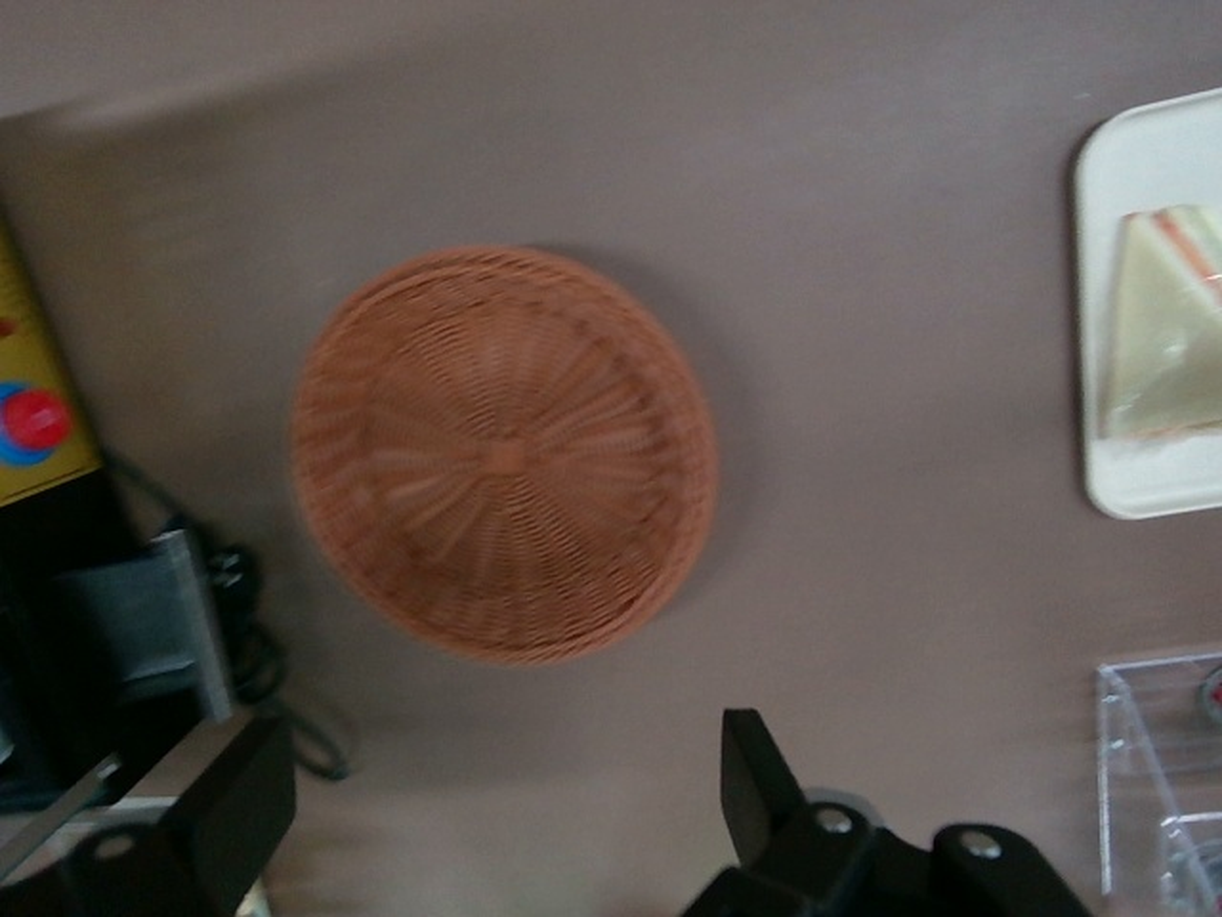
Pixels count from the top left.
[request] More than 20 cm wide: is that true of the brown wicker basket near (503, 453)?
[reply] yes
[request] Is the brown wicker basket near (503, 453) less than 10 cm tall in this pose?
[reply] yes
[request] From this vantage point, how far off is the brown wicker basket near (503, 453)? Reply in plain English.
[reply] In camera coordinates, the brown wicker basket near (503, 453) has a depth of 53.6 cm.
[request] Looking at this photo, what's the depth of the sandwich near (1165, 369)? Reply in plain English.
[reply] The distance between the lens and the sandwich near (1165, 369) is 48.6 cm.
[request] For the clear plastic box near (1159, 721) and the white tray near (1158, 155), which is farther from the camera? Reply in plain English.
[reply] For the clear plastic box near (1159, 721) versus the white tray near (1158, 155), the deeper object is the clear plastic box.
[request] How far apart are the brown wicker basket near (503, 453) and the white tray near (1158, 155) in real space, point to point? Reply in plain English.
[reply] Measured point to point, the brown wicker basket near (503, 453) and the white tray near (1158, 155) are 45.8 cm apart.
